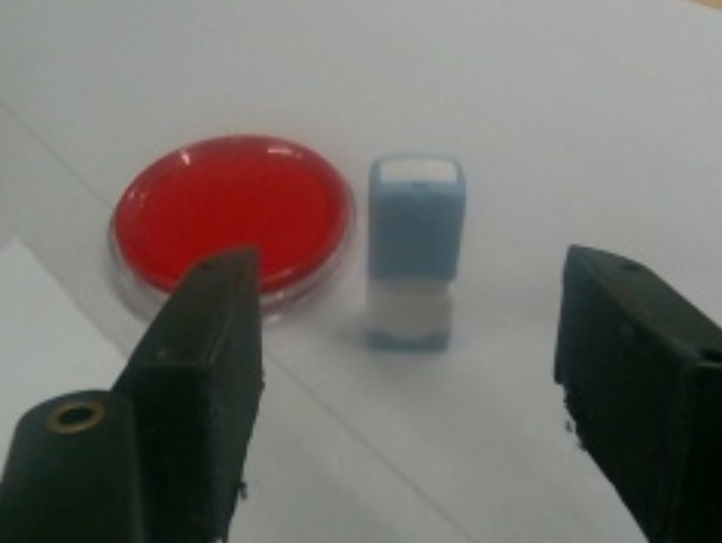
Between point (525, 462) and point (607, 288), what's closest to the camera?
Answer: point (607, 288)
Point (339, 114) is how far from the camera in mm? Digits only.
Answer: 276
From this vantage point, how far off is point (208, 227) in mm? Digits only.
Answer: 212
